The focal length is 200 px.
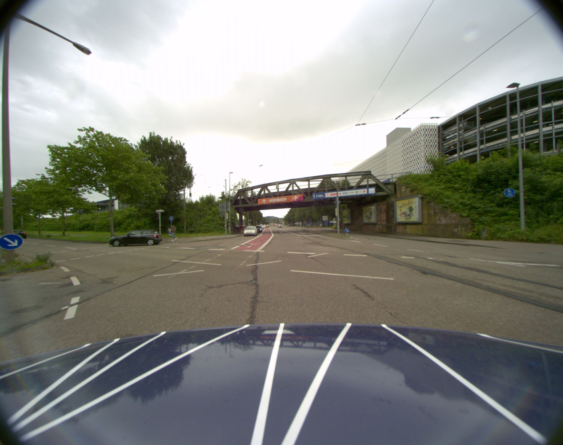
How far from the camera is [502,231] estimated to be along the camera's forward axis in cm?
1357

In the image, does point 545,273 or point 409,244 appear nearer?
point 545,273

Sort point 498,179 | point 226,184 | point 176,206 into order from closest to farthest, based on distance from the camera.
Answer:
point 498,179 < point 176,206 < point 226,184

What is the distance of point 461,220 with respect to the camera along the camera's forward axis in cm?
1596

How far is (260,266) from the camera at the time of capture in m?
8.06

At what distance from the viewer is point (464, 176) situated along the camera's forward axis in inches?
748

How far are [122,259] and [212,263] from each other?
5825 mm

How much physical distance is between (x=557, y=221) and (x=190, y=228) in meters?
37.1

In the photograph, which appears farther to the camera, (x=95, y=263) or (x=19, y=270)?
(x=95, y=263)

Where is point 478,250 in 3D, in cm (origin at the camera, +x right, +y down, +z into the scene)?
(1141, 148, 1150)

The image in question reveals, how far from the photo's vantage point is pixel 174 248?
684 inches

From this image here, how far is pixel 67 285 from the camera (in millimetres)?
5963

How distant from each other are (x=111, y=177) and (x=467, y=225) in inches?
1354

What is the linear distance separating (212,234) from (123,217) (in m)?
34.7

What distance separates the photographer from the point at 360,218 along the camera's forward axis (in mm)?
33255

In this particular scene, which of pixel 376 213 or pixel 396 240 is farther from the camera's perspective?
pixel 376 213

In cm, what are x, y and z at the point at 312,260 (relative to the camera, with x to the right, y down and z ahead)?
(141, 166, 930)

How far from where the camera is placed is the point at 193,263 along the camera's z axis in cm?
897

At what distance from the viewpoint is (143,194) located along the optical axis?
79.8ft

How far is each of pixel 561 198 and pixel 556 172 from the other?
170 inches

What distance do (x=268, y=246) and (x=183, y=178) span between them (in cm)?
2548

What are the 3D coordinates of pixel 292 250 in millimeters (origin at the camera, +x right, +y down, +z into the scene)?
(622, 1687, 12857)

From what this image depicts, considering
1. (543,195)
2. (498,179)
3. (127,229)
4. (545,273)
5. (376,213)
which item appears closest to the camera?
(545,273)
